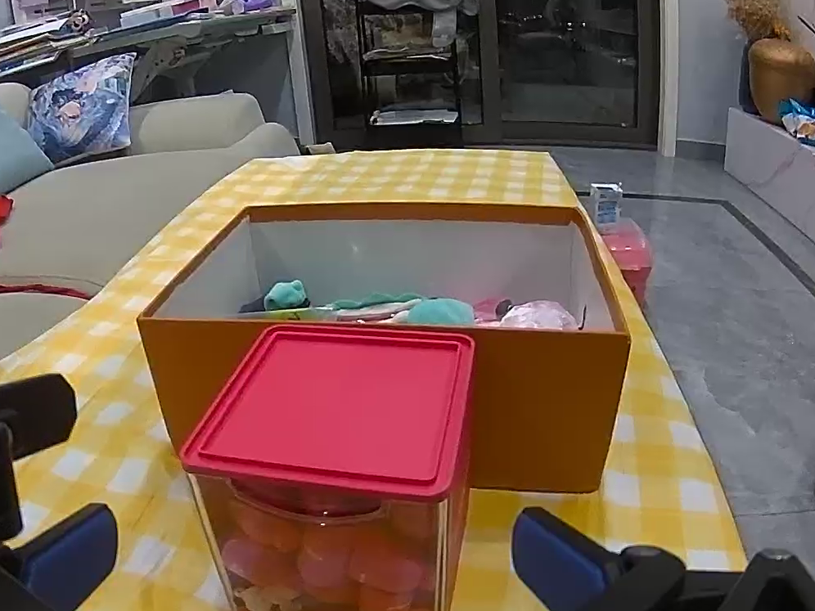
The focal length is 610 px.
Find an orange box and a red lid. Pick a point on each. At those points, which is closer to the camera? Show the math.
Orange box: pixel (547, 392), depth ≈ 31.3 cm
Red lid: pixel (365, 410), depth ≈ 26.4 cm
Comparison: 26.4 < 31.3
Answer: red lid
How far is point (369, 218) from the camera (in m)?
0.500
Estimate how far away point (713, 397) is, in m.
0.977
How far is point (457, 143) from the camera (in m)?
2.454
